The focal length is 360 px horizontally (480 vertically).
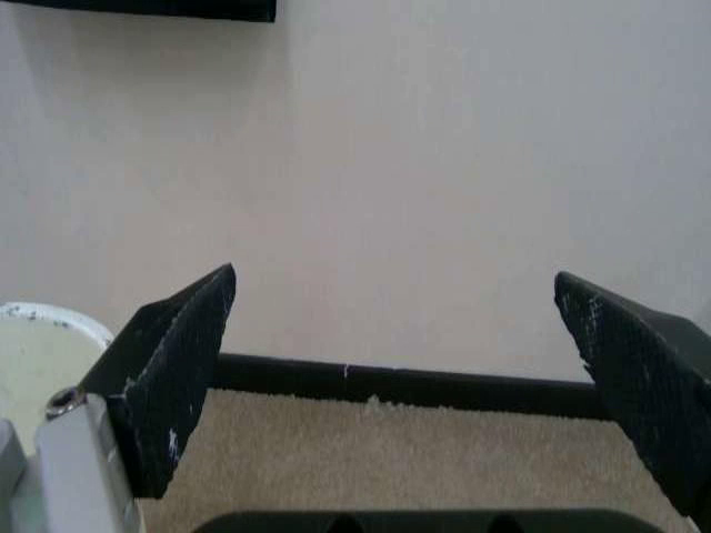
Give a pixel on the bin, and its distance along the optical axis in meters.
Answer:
(44, 334), 0.258 meters

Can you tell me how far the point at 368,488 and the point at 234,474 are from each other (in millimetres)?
184

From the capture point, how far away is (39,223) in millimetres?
492

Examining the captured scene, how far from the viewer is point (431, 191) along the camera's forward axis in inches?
17.93

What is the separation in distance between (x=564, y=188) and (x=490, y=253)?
0.11 m

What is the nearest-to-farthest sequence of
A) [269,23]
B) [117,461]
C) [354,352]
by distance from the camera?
[117,461]
[269,23]
[354,352]

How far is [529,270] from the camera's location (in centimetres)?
49.0

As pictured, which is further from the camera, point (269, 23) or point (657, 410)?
point (269, 23)

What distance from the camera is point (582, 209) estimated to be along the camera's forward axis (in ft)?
1.50

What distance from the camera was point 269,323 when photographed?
1.768 feet

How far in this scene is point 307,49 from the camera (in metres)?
0.40

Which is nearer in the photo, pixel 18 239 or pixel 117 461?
pixel 117 461

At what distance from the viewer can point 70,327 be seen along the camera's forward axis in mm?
253

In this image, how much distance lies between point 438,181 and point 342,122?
131mm

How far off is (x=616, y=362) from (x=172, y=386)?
0.11 metres

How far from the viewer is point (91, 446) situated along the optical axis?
0.197 ft

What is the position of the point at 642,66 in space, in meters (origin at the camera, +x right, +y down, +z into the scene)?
(0.330, -0.173, 0.396)

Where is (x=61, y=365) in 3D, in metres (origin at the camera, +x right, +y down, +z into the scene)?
(-0.213, 0.053, 0.260)
